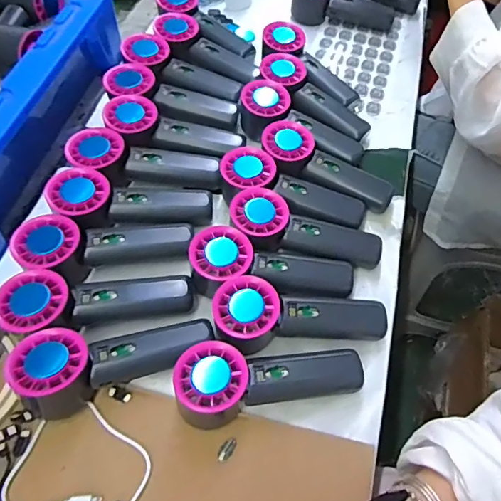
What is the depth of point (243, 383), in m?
0.373
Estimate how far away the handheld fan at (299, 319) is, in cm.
43.0
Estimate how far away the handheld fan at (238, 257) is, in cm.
44.9
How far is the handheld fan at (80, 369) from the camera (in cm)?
38.8
